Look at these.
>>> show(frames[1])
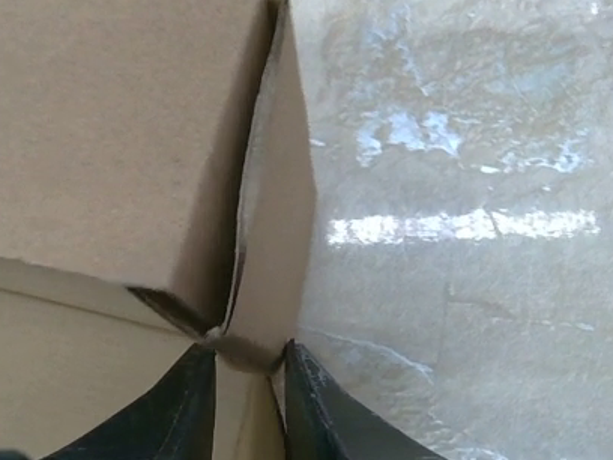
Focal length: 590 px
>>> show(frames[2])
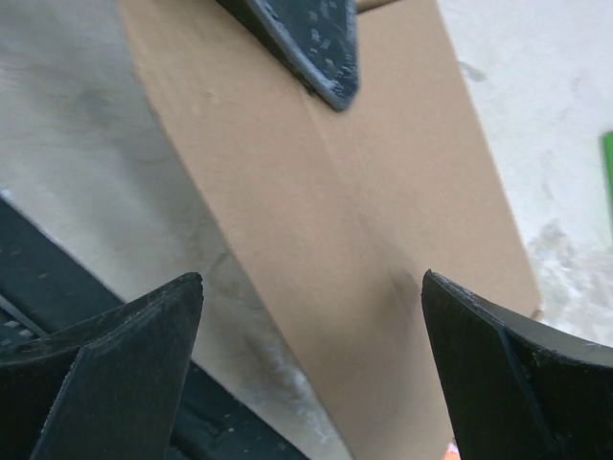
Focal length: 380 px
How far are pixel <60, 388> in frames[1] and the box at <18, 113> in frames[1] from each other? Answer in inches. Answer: 4.2 inches
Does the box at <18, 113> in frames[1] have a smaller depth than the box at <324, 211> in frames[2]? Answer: yes
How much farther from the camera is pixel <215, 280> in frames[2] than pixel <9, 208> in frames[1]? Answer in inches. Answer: 5.9 inches
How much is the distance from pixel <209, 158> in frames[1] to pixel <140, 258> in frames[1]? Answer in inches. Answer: 0.7 inches
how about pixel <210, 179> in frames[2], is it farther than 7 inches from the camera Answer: no
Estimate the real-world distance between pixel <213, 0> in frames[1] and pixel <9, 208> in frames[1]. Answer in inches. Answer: 1.8 inches
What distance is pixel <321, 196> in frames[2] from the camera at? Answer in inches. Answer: 5.0 inches
